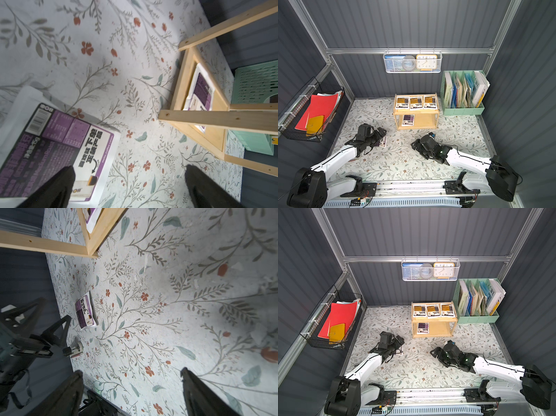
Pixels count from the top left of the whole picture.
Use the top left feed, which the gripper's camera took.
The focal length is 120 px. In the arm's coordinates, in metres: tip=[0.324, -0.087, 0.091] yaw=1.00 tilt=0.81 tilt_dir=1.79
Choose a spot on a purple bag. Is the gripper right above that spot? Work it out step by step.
Purple bag: pixel (47, 145)
Going straight down, the gripper lands at: (98, 152)
Error right in the image ~ -0.052 m
Error up in the image ~ 0.015 m
Image right, in the arm's axes = (cos(yaw), sin(yaw)) = (cos(1.00), sin(1.00)) = (0.540, 0.841)
Image up, in the arm's axes = (-sin(yaw), cos(yaw)) = (-0.841, 0.540)
Move = error right * image right + error up * image up = -0.052 * (0.540, 0.841) + 0.015 * (-0.841, 0.540) = (-0.041, -0.036) m
Goal = tip + move = (0.324, -0.087) + (-0.041, -0.036) = (0.283, -0.123) m
Length of the move = sqrt((-0.041)**2 + (-0.036)**2) = 0.055 m
Lined up (within 0.02 m)? 0.055 >= 0.02, so no
